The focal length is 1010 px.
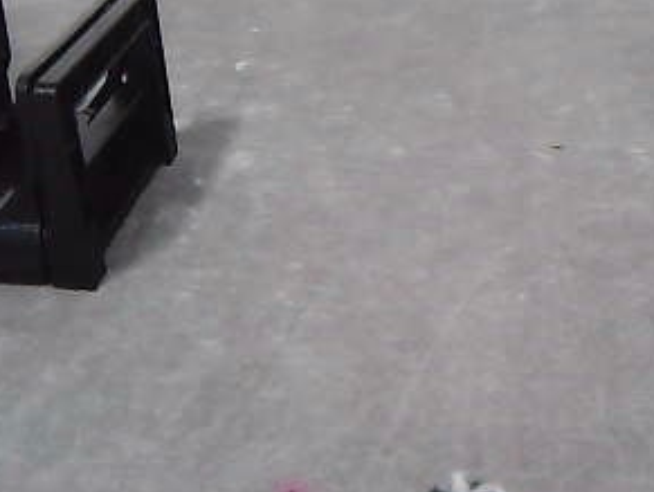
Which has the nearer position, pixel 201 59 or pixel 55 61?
pixel 55 61

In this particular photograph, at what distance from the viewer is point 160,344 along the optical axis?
35.6 cm

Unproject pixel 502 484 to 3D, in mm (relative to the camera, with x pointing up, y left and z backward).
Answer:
(-70, -51, -288)

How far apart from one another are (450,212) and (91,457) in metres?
0.19

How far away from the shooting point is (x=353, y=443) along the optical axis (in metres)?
0.31

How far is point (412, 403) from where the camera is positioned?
1.057 ft

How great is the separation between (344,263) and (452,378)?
8.3 centimetres

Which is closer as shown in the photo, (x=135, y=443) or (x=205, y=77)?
(x=135, y=443)

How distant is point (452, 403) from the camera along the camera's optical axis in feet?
1.05

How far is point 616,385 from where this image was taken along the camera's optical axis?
32.5 centimetres

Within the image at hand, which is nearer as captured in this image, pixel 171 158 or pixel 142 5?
pixel 142 5

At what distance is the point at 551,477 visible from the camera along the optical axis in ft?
0.95

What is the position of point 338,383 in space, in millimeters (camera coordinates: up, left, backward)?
(-45, -4, -333)

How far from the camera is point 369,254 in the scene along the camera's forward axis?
403mm

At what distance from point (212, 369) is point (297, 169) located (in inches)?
5.88

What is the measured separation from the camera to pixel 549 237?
1.345 feet

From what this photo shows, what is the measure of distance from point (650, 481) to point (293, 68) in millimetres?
354

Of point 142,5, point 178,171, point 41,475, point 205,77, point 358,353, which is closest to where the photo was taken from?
point 41,475

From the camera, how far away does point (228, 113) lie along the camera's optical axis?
52.6 centimetres

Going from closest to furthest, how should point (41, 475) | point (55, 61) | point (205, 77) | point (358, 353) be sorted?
point (41, 475)
point (358, 353)
point (55, 61)
point (205, 77)

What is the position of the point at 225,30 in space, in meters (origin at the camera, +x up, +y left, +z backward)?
(0.128, 0.059, -0.629)

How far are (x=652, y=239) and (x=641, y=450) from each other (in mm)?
132

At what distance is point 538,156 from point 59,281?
220mm
